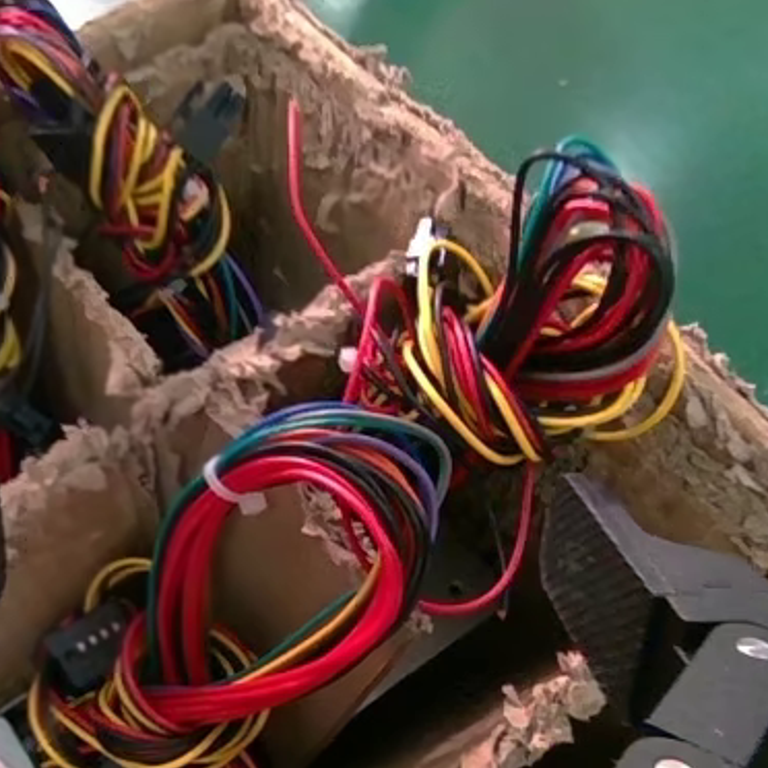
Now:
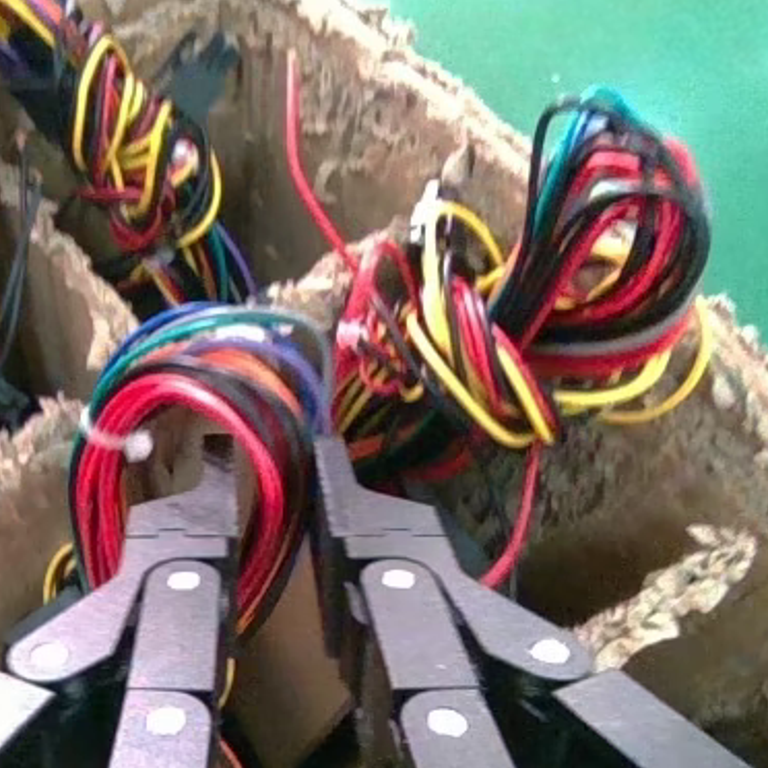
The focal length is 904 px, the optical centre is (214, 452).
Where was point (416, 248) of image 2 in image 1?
[411, 280]
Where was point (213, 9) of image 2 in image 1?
[220, 52]
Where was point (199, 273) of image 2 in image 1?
[209, 299]
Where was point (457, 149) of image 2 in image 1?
[449, 186]
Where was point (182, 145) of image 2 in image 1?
[193, 183]
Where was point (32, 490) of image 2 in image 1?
[56, 510]
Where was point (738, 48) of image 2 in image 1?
[747, 50]
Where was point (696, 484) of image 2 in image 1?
[675, 497]
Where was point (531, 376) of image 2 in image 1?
[517, 402]
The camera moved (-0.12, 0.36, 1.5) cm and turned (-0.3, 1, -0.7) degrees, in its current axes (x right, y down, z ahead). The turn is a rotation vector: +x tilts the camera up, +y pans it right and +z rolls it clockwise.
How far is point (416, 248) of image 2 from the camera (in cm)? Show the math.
In image 1: (411, 280)
Lens distortion: small
With the camera's turn undone = (411, 280) rotated by (0.3, -1, 0.7) degrees = (397, 278)
Parallax in y = 278 - 248 = 30 px
Pixels from centre = 278 - 452 = -174 px
Depth = (focal length × move down - pixels from centre × move ahead) / parallax = (904 × 0.36 - (-174) × 1.5) / 30 = (325.44 - (-261)) / 30 = 586.44 / 30 = 19.5 cm
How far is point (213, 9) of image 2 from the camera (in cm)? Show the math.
In image 1: (220, 52)
Lens distortion: small
With the camera's turn undone = (220, 52) rotated by (0.3, -1, 0.7) degrees = (209, 46)
Parallax in y = 46 - 9 = 37 px
Pixels from centre = 46 - 452 = -406 px
Depth = (focal length × move down - pixels from centre × move ahead) / parallax = (904 × 0.36 - (-406) × 1.5) / 37 = (325.44 - (-609)) / 37 = 934.44 / 37 = 25.3 cm
